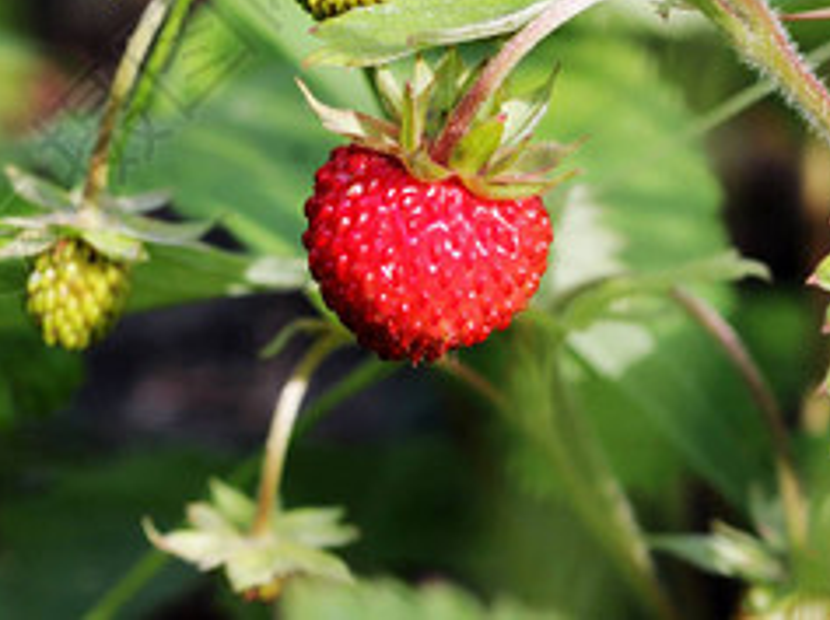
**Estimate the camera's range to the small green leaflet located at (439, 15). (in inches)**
6 in

